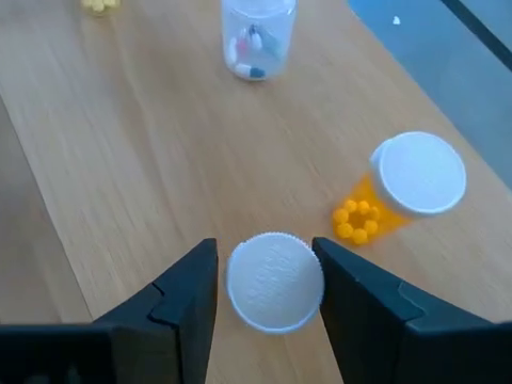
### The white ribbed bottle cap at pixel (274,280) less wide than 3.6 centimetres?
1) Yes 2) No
1)

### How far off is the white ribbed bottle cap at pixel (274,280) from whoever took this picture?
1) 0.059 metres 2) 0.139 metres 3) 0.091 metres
3)

